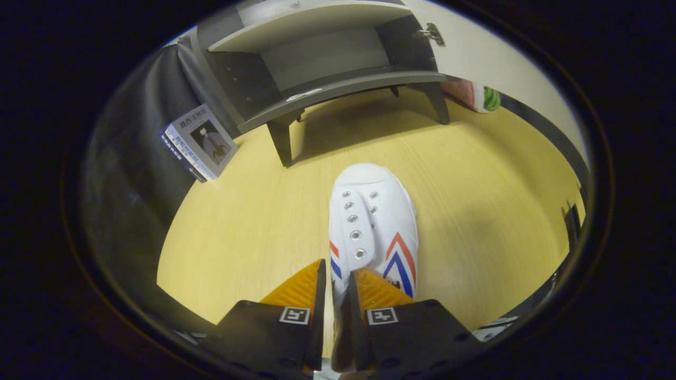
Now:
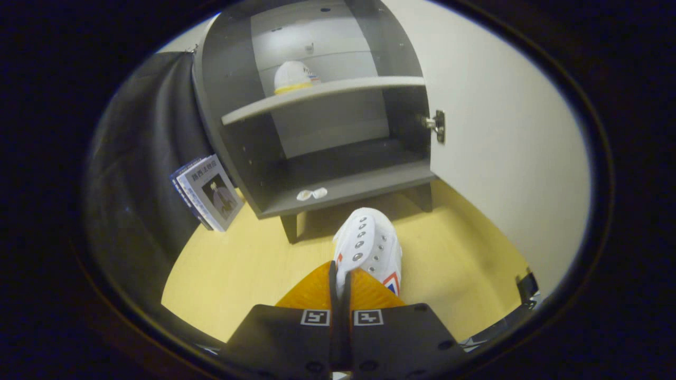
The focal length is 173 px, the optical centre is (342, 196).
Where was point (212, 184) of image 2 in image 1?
[202, 130]
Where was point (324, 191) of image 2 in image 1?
[318, 90]
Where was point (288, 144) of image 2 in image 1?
[280, 77]
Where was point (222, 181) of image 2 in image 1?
[212, 127]
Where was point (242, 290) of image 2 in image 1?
[227, 233]
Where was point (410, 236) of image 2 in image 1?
[431, 144]
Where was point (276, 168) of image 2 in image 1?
[266, 94]
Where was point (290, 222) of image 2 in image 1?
[281, 135]
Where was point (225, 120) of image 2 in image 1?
[211, 48]
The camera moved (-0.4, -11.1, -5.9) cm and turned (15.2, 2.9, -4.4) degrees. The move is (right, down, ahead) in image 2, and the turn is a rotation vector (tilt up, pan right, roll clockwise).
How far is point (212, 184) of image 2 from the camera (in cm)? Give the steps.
In image 1: (202, 130)
Lens distortion: too large to triangulate
Depth by eye ≈ 42.6 cm
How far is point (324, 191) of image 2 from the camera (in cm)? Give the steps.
In image 1: (318, 90)
Lens distortion: too large to triangulate
Depth by eye ≈ 30.7 cm
